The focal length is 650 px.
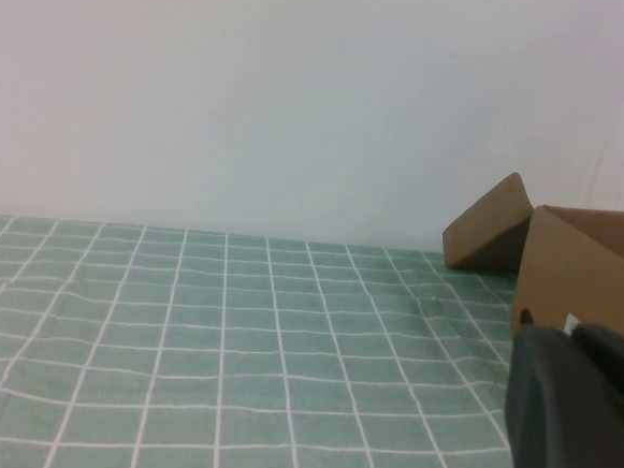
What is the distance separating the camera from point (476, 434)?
1.415ft

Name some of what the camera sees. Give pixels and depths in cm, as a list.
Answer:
- white wall (298, 99): 67.8 cm
- box (588, 268): 42.6 cm

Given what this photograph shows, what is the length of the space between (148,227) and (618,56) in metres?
0.533

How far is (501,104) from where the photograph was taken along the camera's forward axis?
0.691 metres

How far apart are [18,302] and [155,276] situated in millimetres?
121

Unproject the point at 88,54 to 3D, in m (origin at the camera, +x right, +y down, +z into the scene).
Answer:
(-0.222, -0.179, 0.651)

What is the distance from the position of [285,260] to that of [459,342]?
0.216 meters

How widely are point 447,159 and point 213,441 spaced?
1.412 ft

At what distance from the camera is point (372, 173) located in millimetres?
714

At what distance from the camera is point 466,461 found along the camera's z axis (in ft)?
1.330

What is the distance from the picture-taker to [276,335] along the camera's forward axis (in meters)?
0.528

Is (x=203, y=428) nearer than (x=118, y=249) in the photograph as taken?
Yes

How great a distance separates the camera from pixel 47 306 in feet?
1.763

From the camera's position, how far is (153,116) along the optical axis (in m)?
0.678

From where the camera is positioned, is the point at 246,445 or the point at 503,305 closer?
the point at 246,445

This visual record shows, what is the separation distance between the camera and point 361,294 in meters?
0.620

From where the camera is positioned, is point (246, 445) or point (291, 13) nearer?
point (246, 445)

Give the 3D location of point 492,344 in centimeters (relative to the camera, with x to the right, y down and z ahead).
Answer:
(15.2, 9.3, 54.8)
